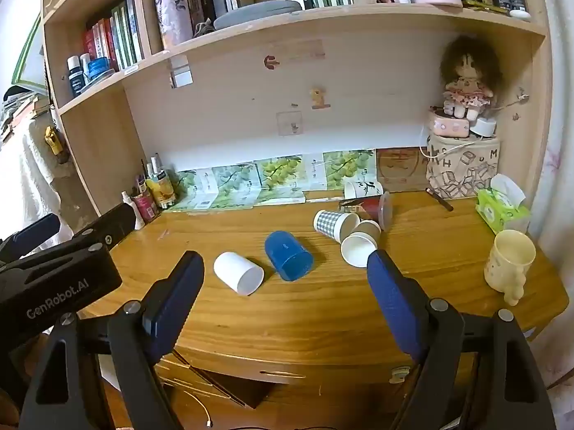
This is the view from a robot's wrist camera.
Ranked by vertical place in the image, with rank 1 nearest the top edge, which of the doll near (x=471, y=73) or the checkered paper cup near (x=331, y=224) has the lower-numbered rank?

the doll

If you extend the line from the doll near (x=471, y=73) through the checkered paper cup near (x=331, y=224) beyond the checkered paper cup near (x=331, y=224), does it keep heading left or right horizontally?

left

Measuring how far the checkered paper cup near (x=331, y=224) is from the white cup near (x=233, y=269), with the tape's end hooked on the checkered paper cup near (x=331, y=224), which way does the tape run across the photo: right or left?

left

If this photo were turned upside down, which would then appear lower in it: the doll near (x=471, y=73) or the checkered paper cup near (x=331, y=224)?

the doll

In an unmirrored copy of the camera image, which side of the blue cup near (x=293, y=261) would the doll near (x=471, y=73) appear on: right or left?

right

